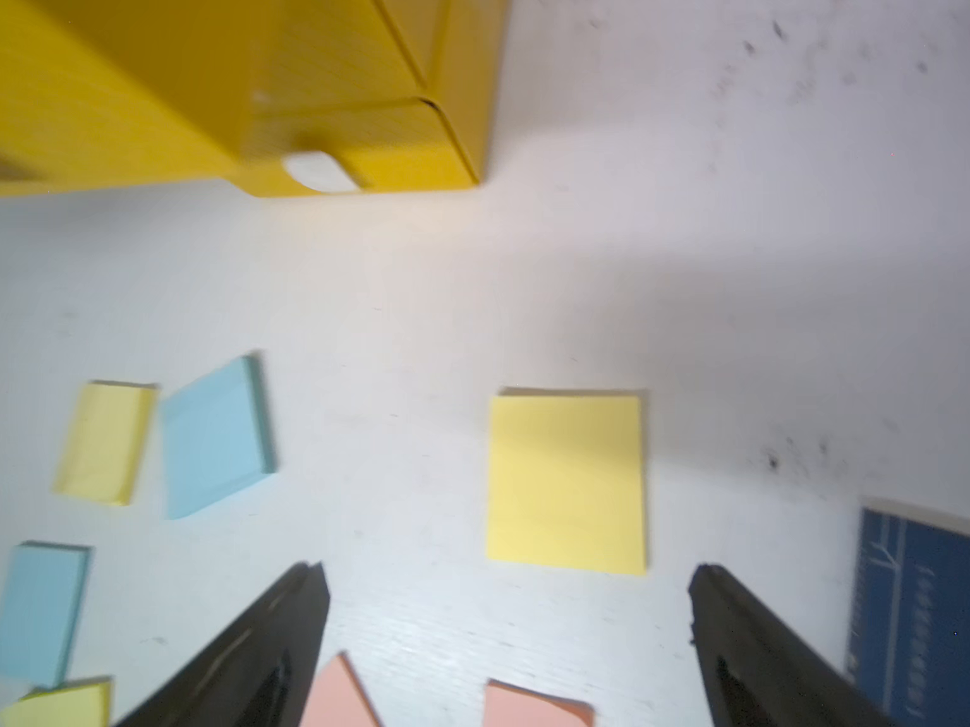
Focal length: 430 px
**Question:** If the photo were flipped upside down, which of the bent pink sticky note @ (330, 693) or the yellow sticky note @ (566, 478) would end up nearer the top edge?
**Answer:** the bent pink sticky note

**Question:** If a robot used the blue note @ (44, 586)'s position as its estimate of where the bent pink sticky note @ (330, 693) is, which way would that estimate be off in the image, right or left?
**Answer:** left

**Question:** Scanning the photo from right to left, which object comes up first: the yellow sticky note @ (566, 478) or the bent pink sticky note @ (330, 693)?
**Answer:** the yellow sticky note

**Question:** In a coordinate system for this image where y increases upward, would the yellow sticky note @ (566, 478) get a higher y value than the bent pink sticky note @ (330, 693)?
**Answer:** yes

